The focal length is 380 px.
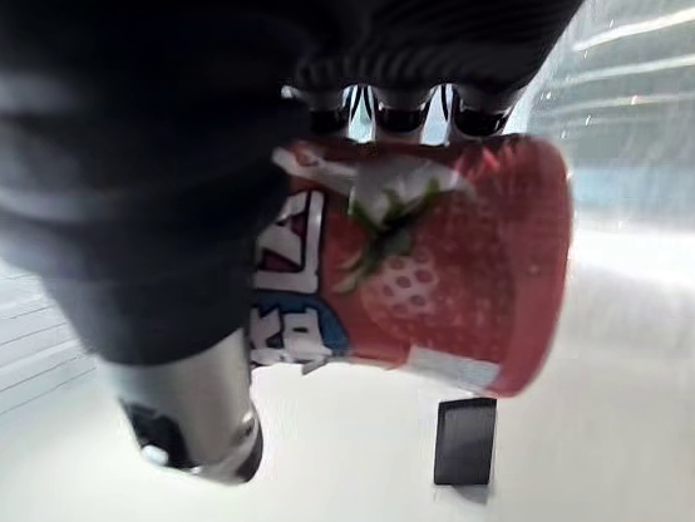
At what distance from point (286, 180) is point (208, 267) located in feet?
0.069

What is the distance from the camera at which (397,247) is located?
9.0 centimetres

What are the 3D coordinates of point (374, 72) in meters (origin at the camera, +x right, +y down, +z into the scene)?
(0.006, -0.041, 0.085)

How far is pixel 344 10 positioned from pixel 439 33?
2.4 cm

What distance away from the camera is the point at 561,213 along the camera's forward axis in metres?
0.088

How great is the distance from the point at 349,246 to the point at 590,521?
293mm

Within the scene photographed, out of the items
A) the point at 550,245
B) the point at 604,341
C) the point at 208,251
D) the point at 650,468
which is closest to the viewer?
the point at 208,251

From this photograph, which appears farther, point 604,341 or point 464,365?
point 604,341

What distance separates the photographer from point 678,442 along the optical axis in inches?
8.65

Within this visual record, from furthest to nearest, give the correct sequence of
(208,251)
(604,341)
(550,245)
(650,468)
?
1. (604,341)
2. (650,468)
3. (550,245)
4. (208,251)

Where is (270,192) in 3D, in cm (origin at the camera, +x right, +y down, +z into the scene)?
(-1.3, -1.2, 6.5)

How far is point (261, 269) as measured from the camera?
0.306 feet

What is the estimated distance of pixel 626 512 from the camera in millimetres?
232

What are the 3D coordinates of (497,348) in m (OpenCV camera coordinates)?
(0.036, 0.021, 0.093)

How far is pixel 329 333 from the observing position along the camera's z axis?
96mm

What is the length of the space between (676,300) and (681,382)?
0.183 ft

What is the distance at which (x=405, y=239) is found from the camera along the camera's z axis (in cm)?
9.1

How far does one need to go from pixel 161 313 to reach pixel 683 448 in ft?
0.919

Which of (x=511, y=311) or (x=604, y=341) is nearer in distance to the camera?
(x=511, y=311)

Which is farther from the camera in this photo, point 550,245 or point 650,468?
point 650,468

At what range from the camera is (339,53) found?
69 millimetres

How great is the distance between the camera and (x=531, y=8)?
7.2 cm

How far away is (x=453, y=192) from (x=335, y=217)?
0.092ft
